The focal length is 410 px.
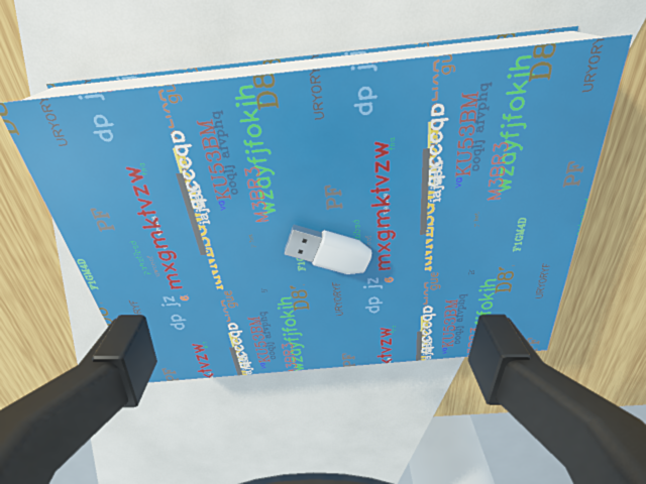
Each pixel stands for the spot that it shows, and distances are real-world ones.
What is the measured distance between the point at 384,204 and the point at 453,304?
0.06 m

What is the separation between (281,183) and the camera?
0.15 metres

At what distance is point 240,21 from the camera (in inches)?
6.06

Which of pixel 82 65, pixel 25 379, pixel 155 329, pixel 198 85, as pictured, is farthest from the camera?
pixel 25 379

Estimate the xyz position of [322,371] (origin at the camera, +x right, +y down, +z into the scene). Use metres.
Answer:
(0.000, 0.081, 0.257)

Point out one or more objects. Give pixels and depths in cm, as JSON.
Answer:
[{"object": "plug", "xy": [328, 250], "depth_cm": 15.9}, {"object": "book", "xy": [337, 158], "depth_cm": 14.9}]

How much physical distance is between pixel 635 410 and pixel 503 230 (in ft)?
5.68

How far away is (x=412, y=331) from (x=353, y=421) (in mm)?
123

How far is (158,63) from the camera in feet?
0.53

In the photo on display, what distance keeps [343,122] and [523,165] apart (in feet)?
0.23

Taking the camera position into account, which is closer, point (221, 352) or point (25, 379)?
point (221, 352)

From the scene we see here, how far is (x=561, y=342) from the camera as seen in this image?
0.816 ft

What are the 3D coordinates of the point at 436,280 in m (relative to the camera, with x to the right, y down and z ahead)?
(0.049, 0.017, 0.180)

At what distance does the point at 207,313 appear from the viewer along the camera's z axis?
0.19m

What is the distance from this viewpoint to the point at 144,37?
0.512 ft

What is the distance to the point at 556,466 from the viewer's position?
161.7cm

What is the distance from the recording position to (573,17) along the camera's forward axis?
0.510 ft

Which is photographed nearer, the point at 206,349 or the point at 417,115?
the point at 417,115
